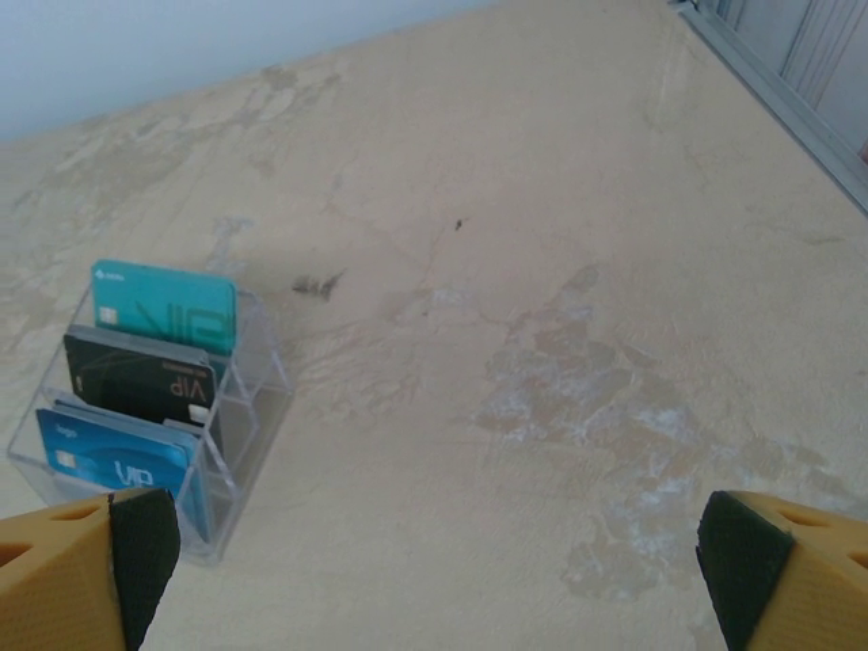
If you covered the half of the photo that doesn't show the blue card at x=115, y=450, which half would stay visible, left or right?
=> left
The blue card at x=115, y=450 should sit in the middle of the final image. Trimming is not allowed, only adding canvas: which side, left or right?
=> left
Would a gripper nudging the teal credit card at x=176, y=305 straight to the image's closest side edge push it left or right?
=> left
